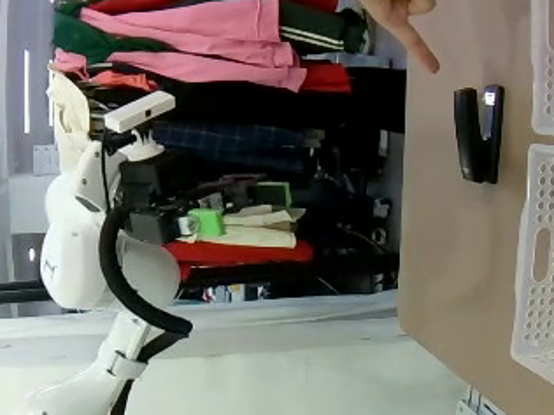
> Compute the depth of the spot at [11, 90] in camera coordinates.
5684 millimeters.
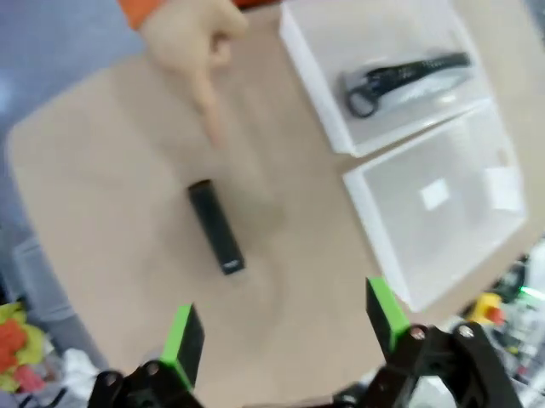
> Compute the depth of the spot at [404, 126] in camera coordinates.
431 millimeters.
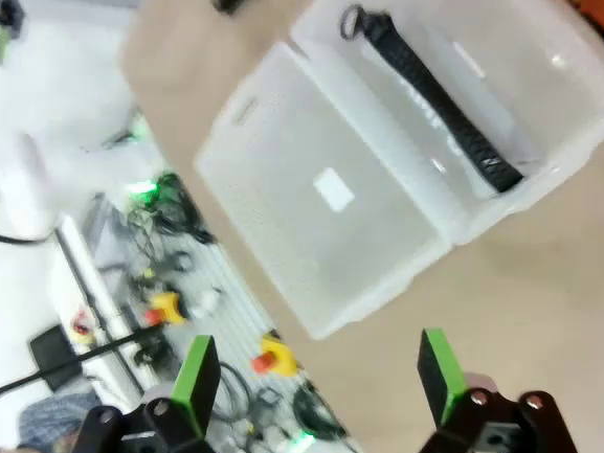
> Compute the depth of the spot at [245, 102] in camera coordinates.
448 millimeters.
